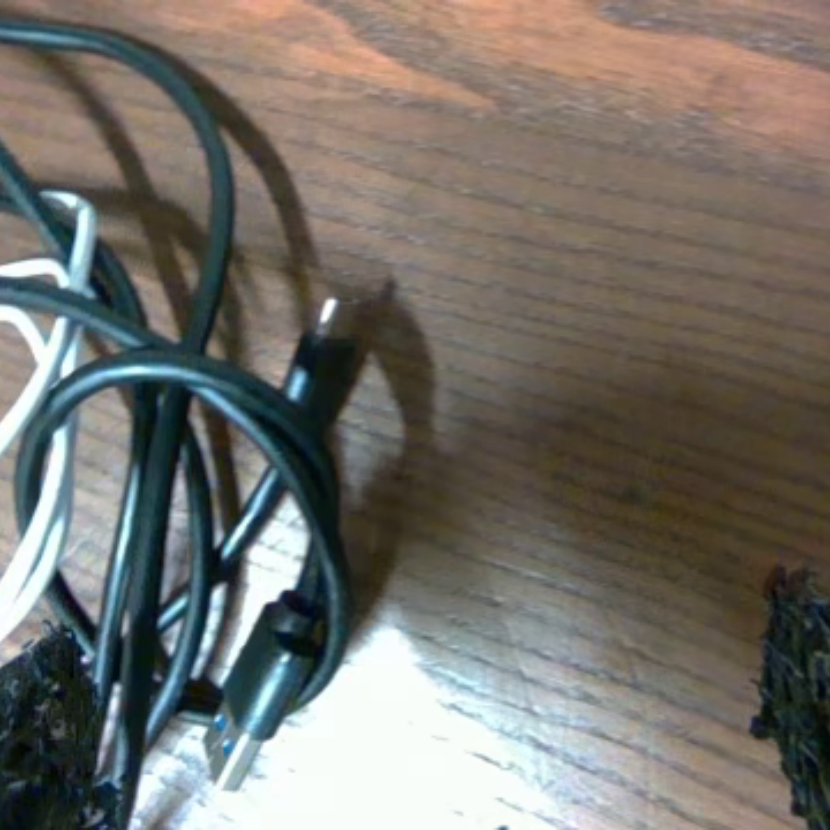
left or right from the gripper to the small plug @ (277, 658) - left
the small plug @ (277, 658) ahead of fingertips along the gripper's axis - 2.2 centimeters
